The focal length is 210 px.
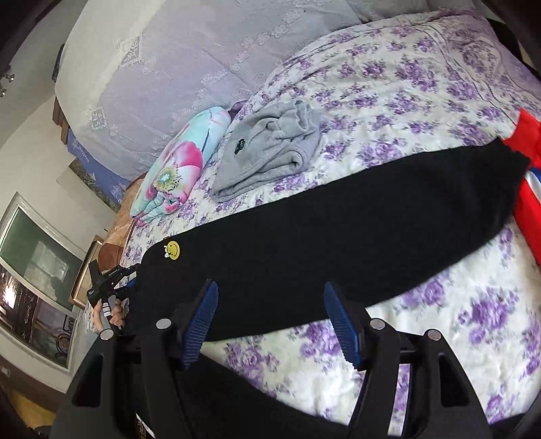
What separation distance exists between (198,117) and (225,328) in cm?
72.0

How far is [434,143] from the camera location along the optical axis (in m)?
0.204

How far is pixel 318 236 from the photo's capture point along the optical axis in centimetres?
24.3

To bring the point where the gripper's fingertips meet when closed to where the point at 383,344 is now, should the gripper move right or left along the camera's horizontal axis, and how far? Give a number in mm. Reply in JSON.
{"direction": "right", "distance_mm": 40}

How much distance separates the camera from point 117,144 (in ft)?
2.756

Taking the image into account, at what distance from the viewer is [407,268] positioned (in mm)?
161

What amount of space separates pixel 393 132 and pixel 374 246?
0.200m

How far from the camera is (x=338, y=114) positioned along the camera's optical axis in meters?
0.370

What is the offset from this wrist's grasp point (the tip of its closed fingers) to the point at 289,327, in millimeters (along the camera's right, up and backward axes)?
(17, -62, -67)

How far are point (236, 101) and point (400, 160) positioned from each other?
66.4 cm

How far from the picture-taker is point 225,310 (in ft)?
0.845

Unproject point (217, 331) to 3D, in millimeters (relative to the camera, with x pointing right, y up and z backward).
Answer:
(-72, -132, -245)

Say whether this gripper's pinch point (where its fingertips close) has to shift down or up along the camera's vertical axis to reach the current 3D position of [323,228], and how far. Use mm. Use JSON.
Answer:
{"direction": "up", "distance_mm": 39}

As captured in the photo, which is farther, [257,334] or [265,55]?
[265,55]

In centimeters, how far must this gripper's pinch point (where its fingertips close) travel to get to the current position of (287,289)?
10.1

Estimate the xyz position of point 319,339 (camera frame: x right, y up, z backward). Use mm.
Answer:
(44, -102, -174)

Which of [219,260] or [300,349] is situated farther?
[219,260]

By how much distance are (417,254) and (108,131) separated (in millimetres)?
1293

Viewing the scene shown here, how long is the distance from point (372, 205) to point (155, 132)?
0.993 metres

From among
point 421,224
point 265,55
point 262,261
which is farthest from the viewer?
point 265,55

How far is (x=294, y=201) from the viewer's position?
299 millimetres

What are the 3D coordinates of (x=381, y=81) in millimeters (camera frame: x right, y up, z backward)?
(239, 324, -320)

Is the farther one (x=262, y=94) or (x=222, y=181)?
(x=262, y=94)

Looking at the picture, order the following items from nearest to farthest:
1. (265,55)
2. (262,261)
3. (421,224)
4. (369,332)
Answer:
(369,332) → (421,224) → (262,261) → (265,55)

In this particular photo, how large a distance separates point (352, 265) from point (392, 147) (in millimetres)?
187

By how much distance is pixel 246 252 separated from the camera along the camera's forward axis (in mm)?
299

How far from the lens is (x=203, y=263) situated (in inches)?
13.71
